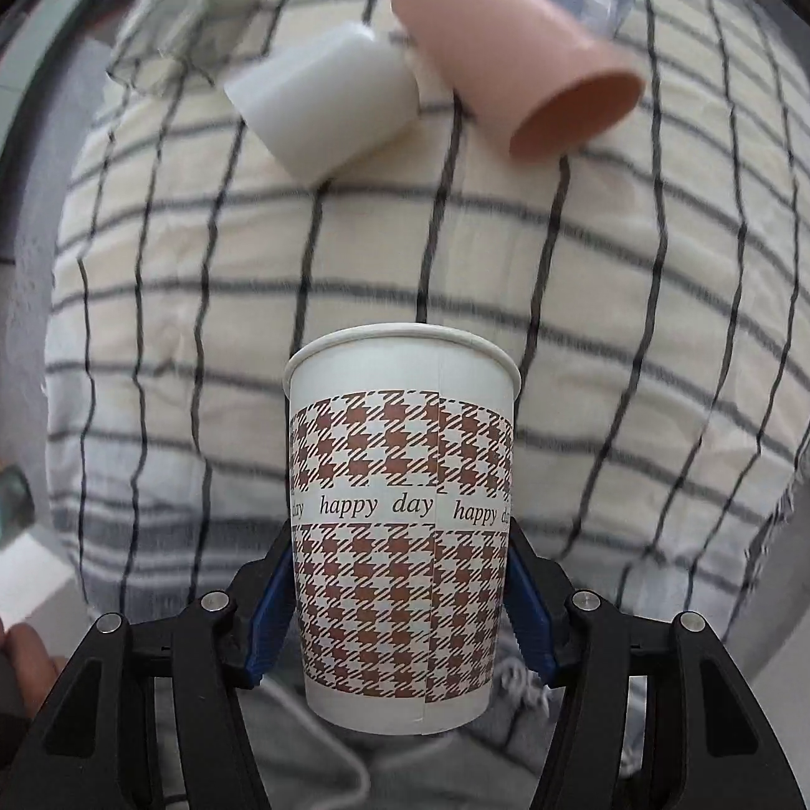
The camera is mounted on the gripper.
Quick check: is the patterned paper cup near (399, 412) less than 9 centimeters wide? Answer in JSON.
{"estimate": true}
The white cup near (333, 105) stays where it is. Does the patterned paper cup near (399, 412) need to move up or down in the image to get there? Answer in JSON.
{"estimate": "up"}
